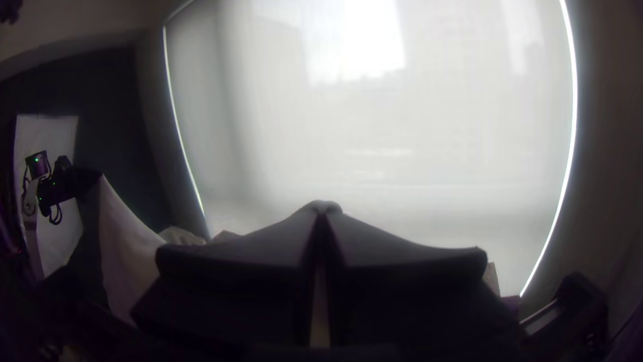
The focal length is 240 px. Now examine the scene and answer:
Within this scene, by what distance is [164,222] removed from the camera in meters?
1.560

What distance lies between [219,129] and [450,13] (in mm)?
1085

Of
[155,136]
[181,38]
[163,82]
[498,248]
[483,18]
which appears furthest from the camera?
[155,136]

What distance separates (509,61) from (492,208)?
0.515 m

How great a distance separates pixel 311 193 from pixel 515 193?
813 mm

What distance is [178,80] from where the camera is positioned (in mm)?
1051

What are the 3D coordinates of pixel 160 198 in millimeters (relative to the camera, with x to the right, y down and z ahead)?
(-1276, 180, 1547)

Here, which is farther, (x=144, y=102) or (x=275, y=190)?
(x=144, y=102)

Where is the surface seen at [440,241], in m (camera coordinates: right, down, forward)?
(0.463, 0.251, 0.821)

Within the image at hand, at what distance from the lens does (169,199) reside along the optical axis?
5.114 feet

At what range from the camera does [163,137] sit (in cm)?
130.3

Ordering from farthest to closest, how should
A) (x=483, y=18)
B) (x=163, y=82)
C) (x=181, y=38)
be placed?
(x=163, y=82), (x=181, y=38), (x=483, y=18)

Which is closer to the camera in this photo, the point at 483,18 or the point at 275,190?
the point at 483,18

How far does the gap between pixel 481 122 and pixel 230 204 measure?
4.015ft

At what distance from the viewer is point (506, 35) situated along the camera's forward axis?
45.1 cm

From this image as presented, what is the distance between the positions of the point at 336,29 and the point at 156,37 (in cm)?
123.6

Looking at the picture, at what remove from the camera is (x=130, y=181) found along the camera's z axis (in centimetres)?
134.4

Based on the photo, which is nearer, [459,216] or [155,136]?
[459,216]

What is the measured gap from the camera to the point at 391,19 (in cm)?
59.6

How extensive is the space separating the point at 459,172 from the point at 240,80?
0.938 m

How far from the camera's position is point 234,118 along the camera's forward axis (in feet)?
3.230

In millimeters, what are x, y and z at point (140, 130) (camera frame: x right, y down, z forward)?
(-1408, -342, 1390)

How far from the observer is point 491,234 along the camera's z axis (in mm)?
721
